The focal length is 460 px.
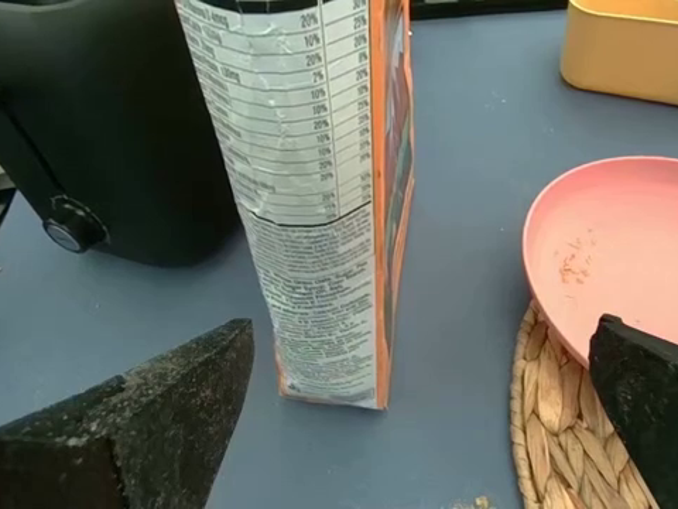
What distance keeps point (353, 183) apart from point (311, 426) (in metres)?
0.18

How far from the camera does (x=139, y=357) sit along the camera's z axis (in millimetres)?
294

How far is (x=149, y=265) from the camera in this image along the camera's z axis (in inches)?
13.53

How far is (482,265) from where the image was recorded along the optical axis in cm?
30.8

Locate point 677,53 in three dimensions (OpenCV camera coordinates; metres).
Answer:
(0.295, -0.176, 0.372)

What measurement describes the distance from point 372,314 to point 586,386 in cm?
15.1

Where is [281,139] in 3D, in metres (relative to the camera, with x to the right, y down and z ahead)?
(-0.012, -0.025, 0.102)

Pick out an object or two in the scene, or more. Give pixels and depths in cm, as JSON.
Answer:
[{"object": "cereal box", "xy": [322, 184], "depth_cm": 11.0}]

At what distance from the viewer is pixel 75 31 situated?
0.687ft

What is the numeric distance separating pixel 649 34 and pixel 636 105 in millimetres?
66

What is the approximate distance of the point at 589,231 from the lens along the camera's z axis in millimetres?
290

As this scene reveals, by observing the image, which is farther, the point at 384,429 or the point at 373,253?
the point at 384,429

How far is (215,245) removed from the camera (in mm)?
334

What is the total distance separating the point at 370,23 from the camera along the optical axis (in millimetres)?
93

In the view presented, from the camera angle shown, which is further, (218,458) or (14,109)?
(14,109)

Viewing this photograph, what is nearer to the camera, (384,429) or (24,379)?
(384,429)

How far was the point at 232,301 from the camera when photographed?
0.31 meters

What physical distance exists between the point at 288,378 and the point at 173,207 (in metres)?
0.14
